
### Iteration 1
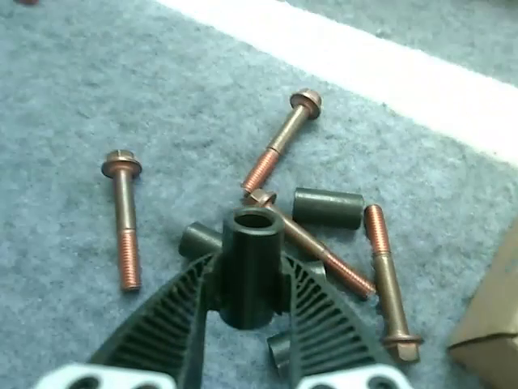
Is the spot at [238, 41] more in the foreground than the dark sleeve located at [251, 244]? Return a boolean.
false
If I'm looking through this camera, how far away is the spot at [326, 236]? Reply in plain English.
Roughly 18.9 centimetres from the viewpoint.
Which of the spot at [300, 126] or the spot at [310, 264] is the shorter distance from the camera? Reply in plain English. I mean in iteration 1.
The spot at [310, 264].
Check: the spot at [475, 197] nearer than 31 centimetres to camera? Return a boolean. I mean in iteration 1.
true

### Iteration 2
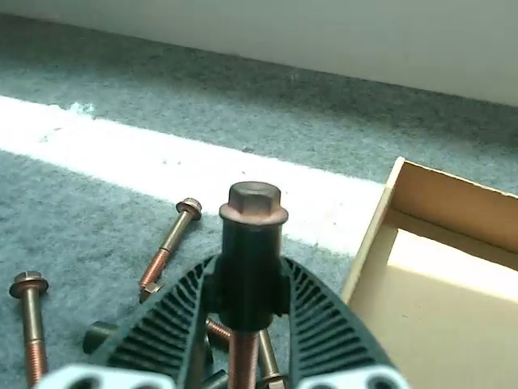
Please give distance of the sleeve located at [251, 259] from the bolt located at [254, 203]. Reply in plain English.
Roughly 1.7 centimetres.
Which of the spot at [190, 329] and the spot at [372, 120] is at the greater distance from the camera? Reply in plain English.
The spot at [372, 120], by depth.
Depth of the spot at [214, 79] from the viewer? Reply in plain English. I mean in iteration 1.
It's 24.2 centimetres away.
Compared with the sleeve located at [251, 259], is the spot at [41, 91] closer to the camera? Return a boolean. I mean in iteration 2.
false
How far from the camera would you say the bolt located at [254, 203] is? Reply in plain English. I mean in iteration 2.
10.8 centimetres from the camera.
